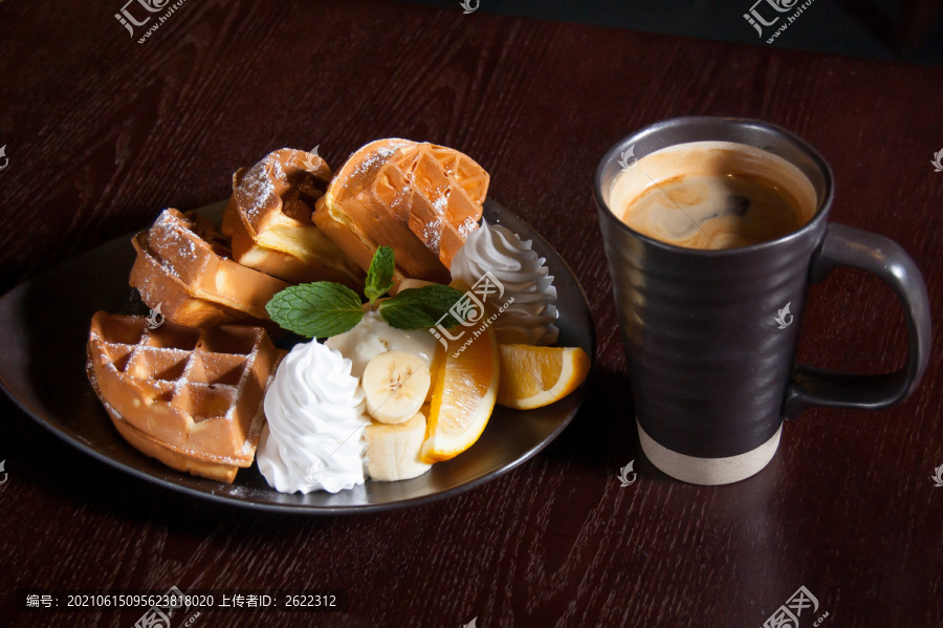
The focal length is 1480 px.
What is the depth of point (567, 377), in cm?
52.6
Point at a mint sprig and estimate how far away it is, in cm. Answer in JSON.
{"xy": [349, 307], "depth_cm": 54.6}
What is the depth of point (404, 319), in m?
0.532
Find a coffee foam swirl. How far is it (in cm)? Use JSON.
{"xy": [714, 196], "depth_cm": 49.6}
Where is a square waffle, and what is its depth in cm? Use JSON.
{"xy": [184, 389], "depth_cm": 53.5}
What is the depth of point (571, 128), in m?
0.683
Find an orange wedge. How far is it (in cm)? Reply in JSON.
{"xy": [461, 391], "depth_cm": 52.4}
